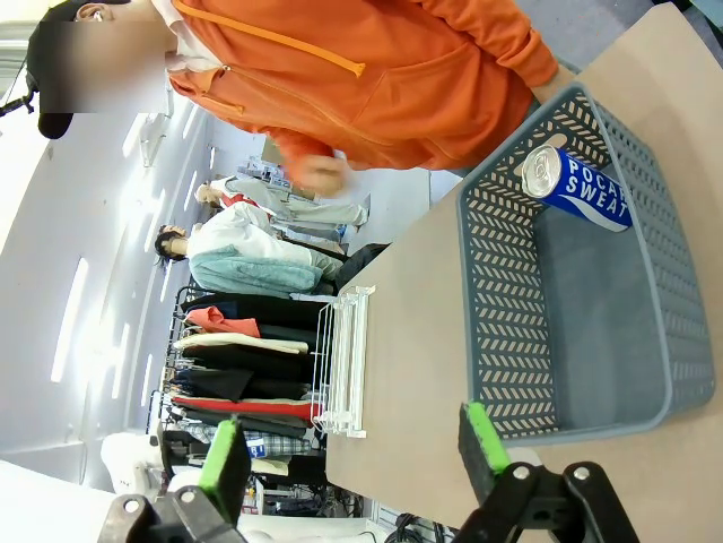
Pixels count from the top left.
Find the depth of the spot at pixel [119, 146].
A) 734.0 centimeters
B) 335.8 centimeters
B)
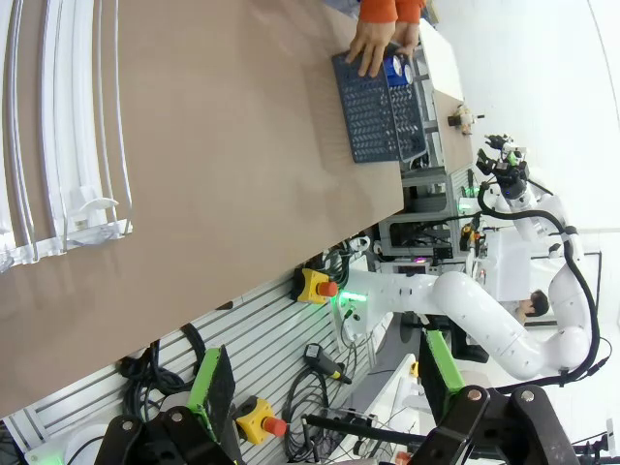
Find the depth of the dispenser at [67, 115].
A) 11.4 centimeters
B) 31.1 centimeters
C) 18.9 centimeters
B)
